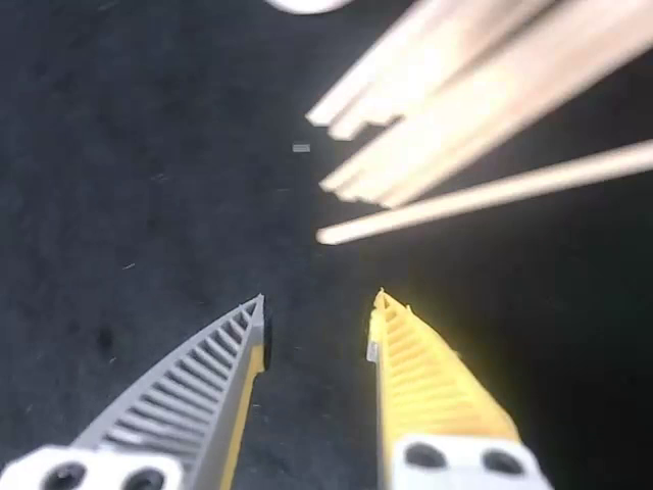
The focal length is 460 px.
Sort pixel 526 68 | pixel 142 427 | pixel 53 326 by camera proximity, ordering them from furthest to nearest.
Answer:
pixel 53 326 > pixel 526 68 > pixel 142 427

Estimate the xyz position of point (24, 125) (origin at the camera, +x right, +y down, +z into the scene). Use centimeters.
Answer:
(-11.1, -4.3, 17.8)

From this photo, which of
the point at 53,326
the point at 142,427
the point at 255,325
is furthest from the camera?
the point at 53,326

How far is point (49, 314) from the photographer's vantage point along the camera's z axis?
7.21 inches

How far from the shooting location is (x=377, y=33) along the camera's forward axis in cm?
16.0

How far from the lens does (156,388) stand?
9.1 centimetres

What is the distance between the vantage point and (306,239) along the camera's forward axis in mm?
170

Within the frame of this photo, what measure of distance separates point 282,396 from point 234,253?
57 mm

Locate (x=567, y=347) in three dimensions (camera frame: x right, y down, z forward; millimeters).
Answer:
(88, 38, 162)

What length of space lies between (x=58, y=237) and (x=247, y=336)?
11.1cm

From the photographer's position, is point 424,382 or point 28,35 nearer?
point 424,382

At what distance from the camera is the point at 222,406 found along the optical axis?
3.48 inches

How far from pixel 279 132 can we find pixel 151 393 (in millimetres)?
105

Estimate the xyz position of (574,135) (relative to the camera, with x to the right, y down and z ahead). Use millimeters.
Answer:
(87, -35, 157)

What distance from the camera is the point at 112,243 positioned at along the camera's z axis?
17.7cm

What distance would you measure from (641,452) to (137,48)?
0.23 meters

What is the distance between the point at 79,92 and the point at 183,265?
7.5 centimetres

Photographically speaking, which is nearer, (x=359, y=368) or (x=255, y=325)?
(x=255, y=325)

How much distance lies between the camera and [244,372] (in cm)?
10.5

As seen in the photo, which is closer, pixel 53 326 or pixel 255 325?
pixel 255 325

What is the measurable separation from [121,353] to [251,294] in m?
0.06

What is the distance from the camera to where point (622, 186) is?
15.6 centimetres

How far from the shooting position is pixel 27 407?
188 millimetres
